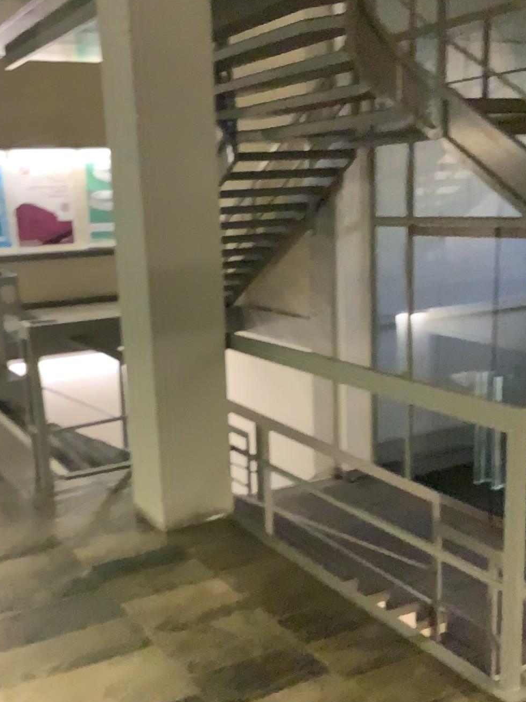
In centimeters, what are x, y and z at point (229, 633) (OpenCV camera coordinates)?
(-12, 100, 303)

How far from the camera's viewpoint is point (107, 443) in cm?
480

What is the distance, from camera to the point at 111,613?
3205 millimetres

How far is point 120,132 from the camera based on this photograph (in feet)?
12.5

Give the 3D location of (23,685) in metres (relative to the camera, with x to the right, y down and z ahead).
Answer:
(-0.77, 1.07, 2.71)

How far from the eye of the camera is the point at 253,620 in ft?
10.2

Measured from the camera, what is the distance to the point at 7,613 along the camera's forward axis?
321 cm

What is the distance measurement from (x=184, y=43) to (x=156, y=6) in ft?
0.61

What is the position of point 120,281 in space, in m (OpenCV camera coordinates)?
(-0.67, -0.32, 4.03)

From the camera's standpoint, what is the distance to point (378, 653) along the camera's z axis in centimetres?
286

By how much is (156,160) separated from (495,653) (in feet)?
7.83

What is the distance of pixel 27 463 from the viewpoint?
4.68 m

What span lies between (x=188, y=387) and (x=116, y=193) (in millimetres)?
926

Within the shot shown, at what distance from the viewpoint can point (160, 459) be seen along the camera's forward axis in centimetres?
396

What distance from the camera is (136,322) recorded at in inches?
157
